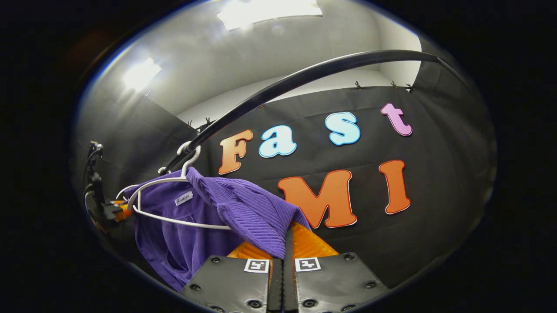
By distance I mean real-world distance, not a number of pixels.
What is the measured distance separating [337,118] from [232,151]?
740mm

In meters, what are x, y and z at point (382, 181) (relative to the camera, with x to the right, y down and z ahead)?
(0.499, 0.123, 0.546)

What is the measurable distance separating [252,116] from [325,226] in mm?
977

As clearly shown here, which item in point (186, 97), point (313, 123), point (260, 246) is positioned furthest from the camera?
point (186, 97)

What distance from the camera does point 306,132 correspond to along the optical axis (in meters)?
0.811

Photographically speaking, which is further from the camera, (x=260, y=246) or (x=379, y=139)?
(x=379, y=139)

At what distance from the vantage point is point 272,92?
14.5 cm

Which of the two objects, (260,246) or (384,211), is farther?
(384,211)

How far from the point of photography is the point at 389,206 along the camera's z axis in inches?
18.98

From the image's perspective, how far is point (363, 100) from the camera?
77.6 cm

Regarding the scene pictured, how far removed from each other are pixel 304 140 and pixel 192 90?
1.870 m

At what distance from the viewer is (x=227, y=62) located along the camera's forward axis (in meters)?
1.277

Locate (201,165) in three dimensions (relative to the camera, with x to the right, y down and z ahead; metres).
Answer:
(-0.640, 0.052, 1.004)

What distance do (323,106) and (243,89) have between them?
4.263ft

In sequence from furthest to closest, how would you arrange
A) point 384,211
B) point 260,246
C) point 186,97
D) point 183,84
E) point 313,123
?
point 186,97 → point 183,84 → point 313,123 → point 384,211 → point 260,246

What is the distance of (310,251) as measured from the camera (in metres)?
0.077

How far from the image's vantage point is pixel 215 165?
0.946 m

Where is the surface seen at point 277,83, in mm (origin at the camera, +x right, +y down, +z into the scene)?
(-3, -99, 138)

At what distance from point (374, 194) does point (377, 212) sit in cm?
10.2

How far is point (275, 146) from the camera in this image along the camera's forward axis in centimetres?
83.8

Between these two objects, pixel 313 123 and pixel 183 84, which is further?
pixel 183 84

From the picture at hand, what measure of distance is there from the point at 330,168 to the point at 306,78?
0.603 metres

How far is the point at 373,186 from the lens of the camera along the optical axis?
1.822 ft
